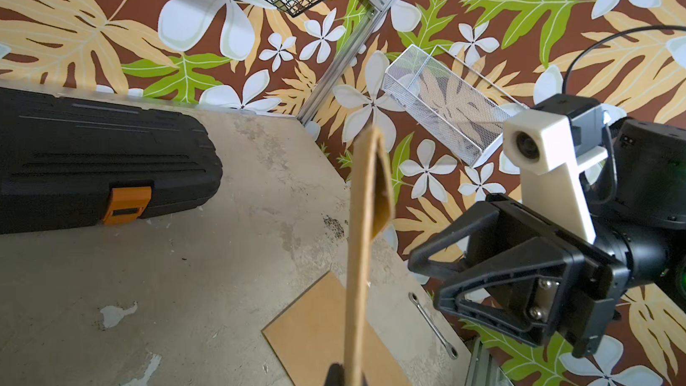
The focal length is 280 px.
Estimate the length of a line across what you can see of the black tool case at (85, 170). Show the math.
True size ≈ 13.9 cm
Opposite edges: (85, 100), (85, 225)
Size in pixels = 225 - 100 = 125 px
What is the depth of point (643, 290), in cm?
50.4
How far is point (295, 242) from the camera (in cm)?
49.2
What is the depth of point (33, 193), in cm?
24.7
